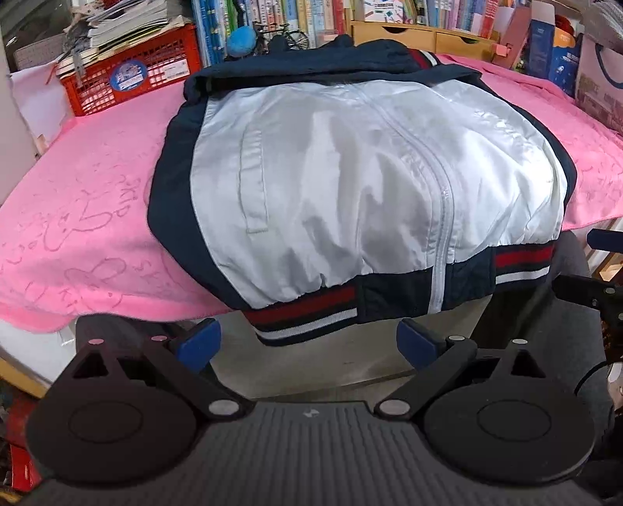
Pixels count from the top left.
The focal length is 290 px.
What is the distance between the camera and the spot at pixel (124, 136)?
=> 32.8 centimetres
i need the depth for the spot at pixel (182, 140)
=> 24.9 centimetres
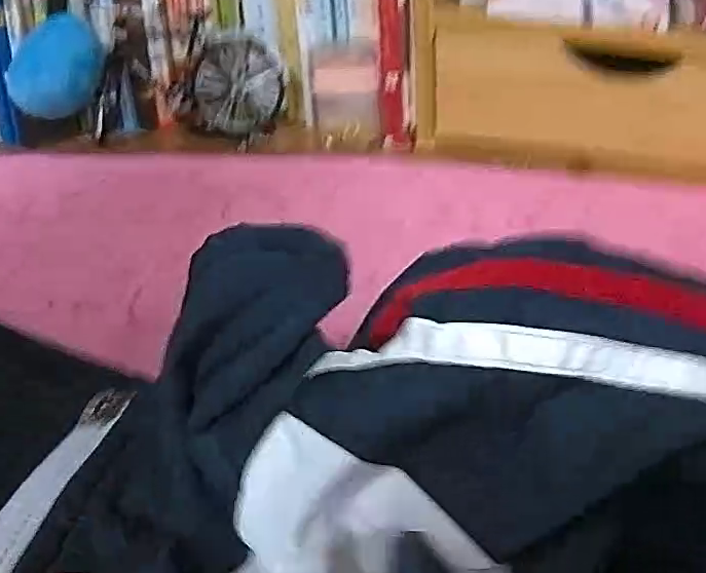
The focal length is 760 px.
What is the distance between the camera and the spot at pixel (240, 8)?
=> 51.8 centimetres
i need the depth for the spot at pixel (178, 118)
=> 53.9 centimetres
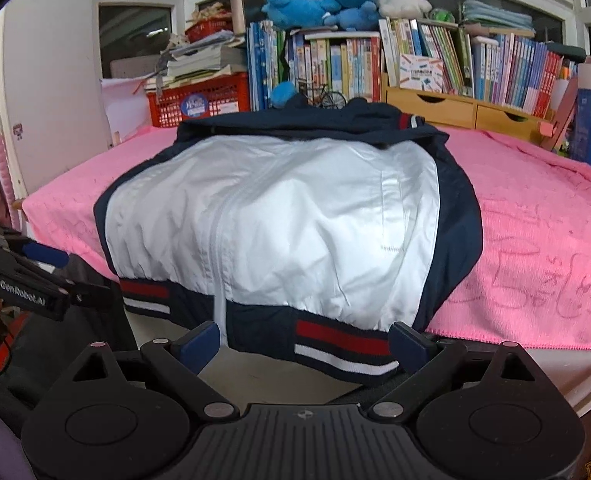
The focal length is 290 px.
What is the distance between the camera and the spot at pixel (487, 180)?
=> 30.5 centimetres
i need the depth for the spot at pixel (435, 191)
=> 22.1 centimetres
